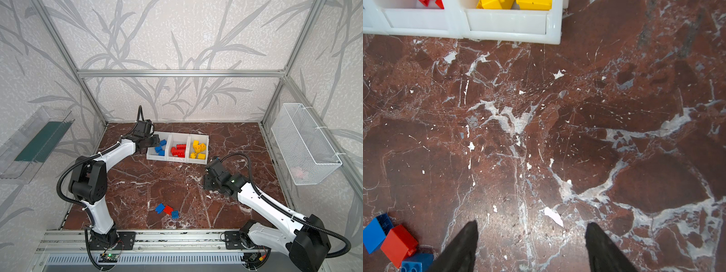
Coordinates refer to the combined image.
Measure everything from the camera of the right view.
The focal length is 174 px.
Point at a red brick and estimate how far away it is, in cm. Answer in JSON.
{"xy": [398, 244], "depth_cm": 23.3}
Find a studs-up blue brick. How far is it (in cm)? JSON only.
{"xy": [414, 267], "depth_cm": 21.6}
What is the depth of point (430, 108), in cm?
25.2
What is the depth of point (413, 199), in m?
0.25
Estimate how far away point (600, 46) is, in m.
0.20
